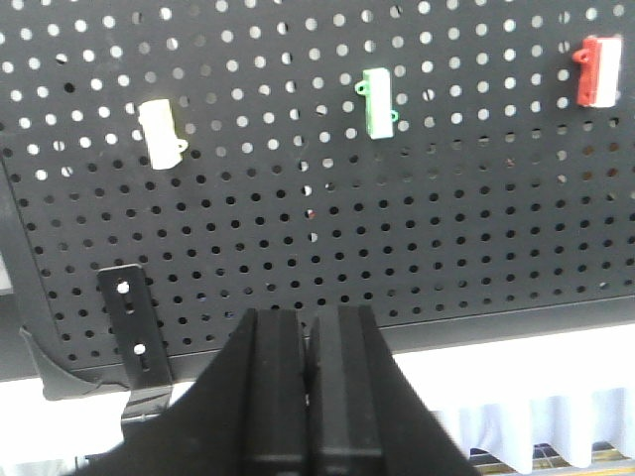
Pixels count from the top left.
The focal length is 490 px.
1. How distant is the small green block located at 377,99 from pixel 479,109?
6.7 centimetres.
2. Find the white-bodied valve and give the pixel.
Not in this picture.
